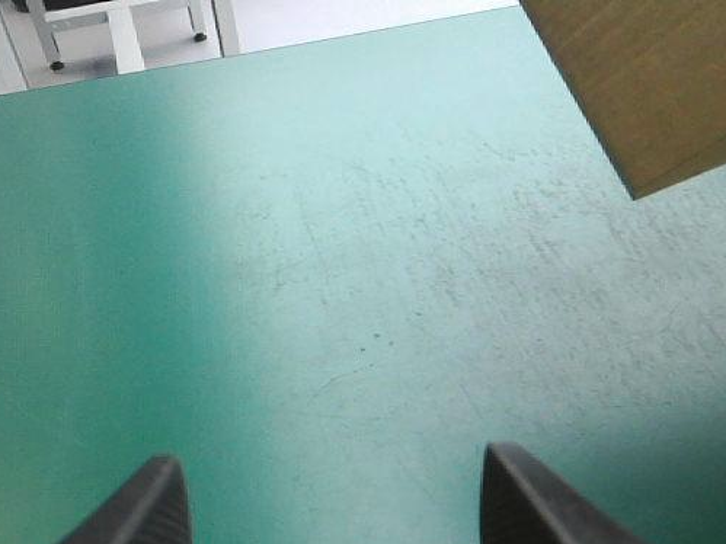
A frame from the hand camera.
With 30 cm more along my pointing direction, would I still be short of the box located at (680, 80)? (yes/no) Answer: No
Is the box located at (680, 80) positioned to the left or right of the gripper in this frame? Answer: Right
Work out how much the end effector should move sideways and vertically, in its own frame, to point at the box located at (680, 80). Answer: 11.6 cm to the right, then 5.9 cm up
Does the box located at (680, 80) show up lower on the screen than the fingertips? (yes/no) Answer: No
